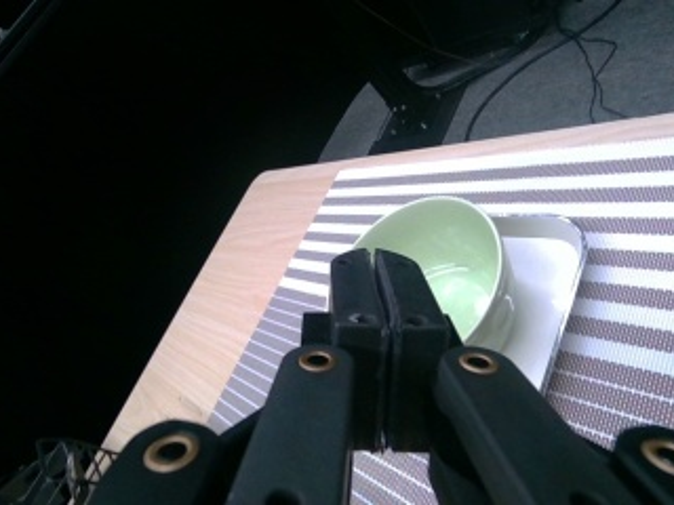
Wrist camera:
Q: bowl visible? Return a boolean.
A: true
